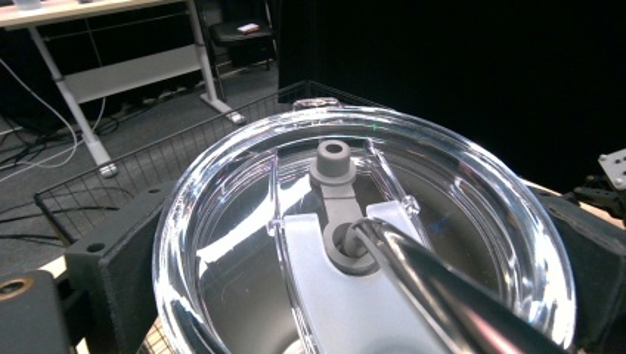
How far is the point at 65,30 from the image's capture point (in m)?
1.559

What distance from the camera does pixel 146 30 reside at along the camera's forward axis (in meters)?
1.781

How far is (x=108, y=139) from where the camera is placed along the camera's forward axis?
6.044ft

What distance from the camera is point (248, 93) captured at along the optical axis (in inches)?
88.75

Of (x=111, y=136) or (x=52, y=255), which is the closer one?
(x=52, y=255)

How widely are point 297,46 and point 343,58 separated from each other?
28.3 cm

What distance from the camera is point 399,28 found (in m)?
0.989

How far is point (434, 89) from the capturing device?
36.83 inches

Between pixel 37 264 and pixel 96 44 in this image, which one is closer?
pixel 37 264

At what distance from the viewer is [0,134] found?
5.842ft

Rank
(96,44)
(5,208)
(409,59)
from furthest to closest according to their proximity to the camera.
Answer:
1. (96,44)
2. (5,208)
3. (409,59)

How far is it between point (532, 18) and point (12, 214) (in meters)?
1.957

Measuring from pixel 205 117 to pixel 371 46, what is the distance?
124.5cm

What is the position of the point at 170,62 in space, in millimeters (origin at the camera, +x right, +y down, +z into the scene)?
(-859, -692, 1921)

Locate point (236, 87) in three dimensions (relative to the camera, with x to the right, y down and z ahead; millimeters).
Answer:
(-555, -654, 2332)

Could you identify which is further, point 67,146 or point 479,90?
point 67,146

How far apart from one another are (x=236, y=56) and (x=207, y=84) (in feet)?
1.908

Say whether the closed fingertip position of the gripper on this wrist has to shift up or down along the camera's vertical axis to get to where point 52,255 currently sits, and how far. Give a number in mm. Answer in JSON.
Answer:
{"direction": "down", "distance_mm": 290}

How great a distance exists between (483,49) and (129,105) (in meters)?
2.095

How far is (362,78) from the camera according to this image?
1.252 metres

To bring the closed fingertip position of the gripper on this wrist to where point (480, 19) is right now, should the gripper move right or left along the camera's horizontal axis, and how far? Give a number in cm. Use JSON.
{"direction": "right", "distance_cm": 38.5}

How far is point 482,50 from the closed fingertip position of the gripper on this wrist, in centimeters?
82.9

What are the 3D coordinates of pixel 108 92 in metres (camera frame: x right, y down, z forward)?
(-1.141, -0.476, 1.774)

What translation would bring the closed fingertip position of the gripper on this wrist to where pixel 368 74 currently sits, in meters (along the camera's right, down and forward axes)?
(0.198, -0.395, 1.090)

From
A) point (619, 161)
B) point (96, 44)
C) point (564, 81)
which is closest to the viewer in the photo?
point (619, 161)

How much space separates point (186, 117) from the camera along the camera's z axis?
2.023 m

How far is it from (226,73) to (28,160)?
1385mm
